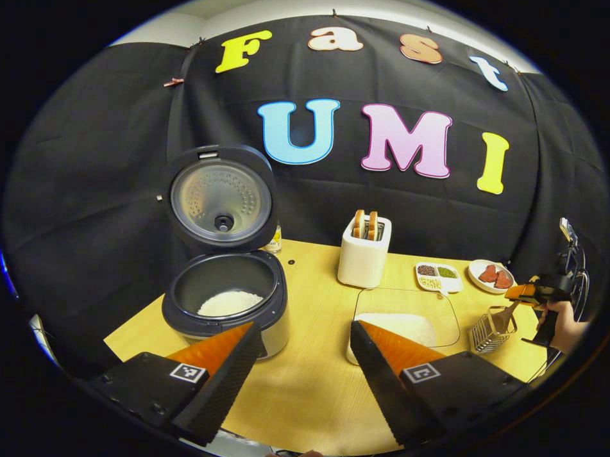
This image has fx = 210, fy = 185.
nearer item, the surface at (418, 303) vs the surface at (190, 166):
The surface at (190, 166).
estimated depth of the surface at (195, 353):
8.5 centimetres.
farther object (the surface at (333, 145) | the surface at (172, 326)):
The surface at (333, 145).
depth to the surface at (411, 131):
58.9 centimetres.
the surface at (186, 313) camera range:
26.2 centimetres.
